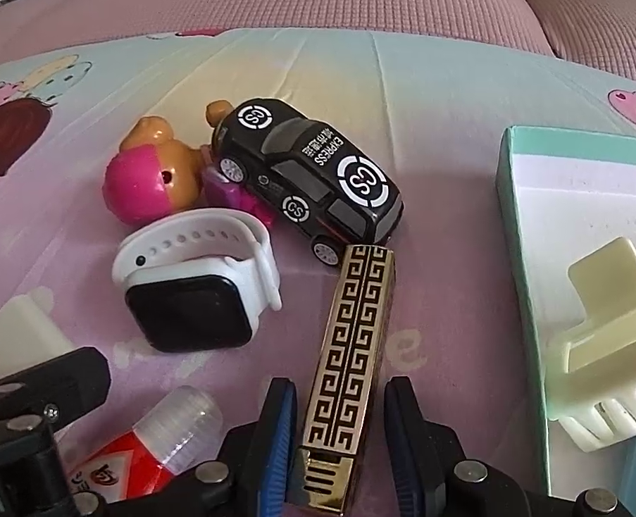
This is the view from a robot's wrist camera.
depth from camera for the surface at <625, 430>
Roughly is fine.
=> That's 0.09 metres.
From the camera, how far is the surface at <582, 261>? Roughly is fine.
=> The depth is 0.11 metres.
Which one is more in the foreground, the surface at <20, 139> or the surface at <214, 294>?
=> The surface at <214, 294> is closer.
